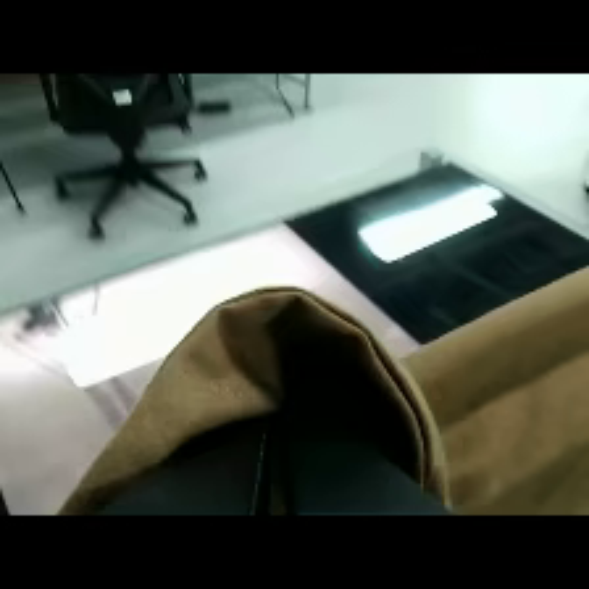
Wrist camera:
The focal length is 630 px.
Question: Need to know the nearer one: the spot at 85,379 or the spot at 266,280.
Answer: The spot at 85,379

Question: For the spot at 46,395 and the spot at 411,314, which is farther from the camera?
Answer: The spot at 411,314

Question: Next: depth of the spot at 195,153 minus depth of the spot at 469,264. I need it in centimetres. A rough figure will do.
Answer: 136cm

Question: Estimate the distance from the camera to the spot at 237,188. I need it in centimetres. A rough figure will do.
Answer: 236cm

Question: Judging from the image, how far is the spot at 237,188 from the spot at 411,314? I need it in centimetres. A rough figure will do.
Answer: 140cm

